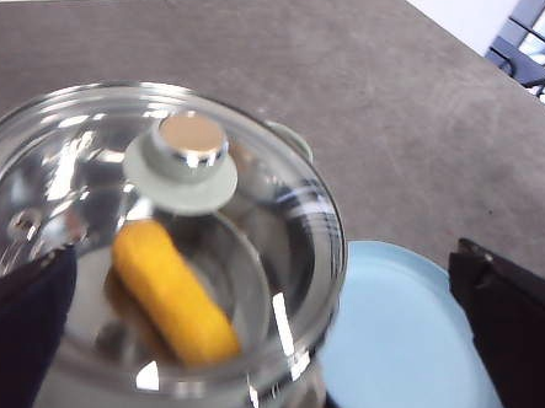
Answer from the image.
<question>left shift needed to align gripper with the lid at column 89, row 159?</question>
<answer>Yep.</answer>
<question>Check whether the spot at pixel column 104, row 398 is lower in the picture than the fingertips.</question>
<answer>Yep.</answer>
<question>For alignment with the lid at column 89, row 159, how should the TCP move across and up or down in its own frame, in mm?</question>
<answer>Left 128 millimeters, down 78 millimeters.</answer>
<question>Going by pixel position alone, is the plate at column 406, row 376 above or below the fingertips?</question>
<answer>Below.</answer>
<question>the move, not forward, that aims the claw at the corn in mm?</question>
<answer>Left 80 millimeters, down 145 millimeters.</answer>
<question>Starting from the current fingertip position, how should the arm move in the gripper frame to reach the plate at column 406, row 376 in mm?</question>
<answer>Right 117 millimeters, down 274 millimeters, forward 258 millimeters.</answer>
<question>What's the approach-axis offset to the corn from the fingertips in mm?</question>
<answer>About 221 millimeters.</answer>
